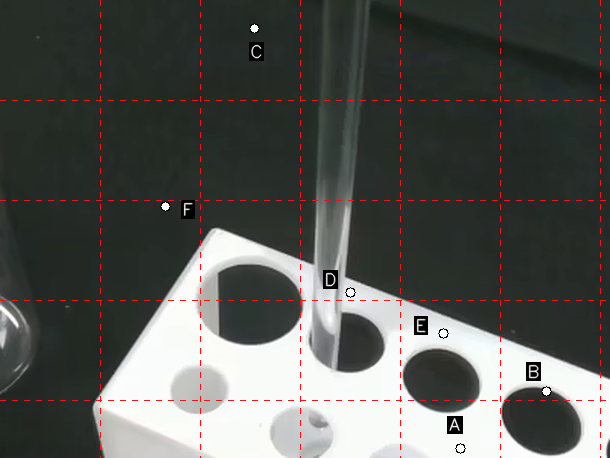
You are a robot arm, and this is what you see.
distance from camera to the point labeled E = 26.7 centimetres.
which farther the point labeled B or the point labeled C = The point labeled C.
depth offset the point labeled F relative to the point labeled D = 14.0 centimetres.
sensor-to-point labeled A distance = 24.4 centimetres.
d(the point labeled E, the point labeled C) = 27.6 centimetres.
